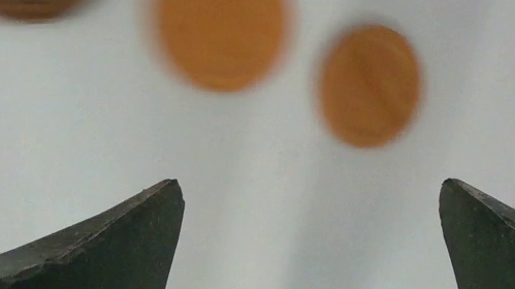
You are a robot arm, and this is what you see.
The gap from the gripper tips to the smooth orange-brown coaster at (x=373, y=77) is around 19.1 centimeters.
